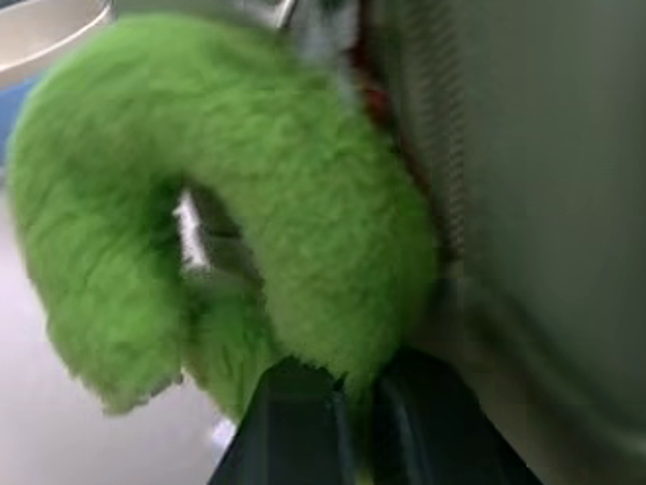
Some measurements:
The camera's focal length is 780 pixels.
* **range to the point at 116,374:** 9.7 centimeters.
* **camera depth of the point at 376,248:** 8.1 centimeters.
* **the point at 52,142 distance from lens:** 9.1 centimeters.
